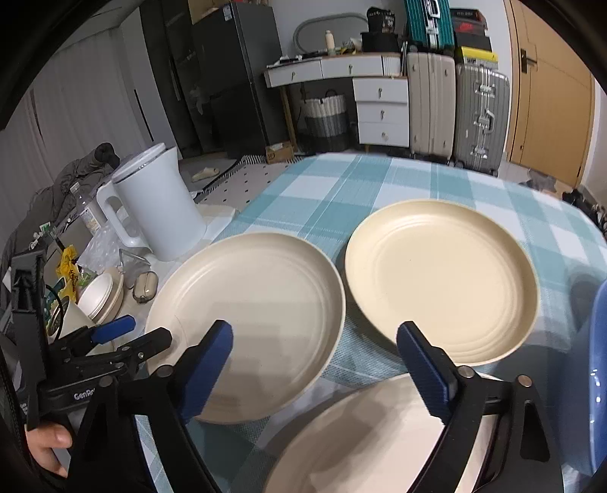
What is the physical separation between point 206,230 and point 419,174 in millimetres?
490

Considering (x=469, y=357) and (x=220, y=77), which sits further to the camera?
(x=220, y=77)

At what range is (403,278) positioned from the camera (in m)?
0.218

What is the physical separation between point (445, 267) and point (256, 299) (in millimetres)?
200

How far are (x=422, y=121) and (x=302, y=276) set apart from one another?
63.09 inches

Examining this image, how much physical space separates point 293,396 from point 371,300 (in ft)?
0.352

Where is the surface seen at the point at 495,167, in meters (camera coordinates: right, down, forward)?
(1.312, -0.673, 1.194)

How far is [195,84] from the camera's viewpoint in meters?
1.578

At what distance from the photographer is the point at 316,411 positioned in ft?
0.526

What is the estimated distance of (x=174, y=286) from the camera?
0.239 meters

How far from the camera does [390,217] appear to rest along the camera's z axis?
25.9 centimetres

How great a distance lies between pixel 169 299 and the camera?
23.0 centimetres

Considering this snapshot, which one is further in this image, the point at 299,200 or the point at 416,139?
the point at 416,139

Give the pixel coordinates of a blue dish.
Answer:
(596, 379)

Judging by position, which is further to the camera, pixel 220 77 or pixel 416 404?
pixel 220 77

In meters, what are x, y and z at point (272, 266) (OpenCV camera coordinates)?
(-0.046, 0.006, 0.254)

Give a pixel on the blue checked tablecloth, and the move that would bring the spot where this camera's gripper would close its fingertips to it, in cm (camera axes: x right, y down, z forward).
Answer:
[323,197], offset (1.2, -13.4, 22.2)

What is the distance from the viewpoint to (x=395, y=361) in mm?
176

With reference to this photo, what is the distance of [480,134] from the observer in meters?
1.087
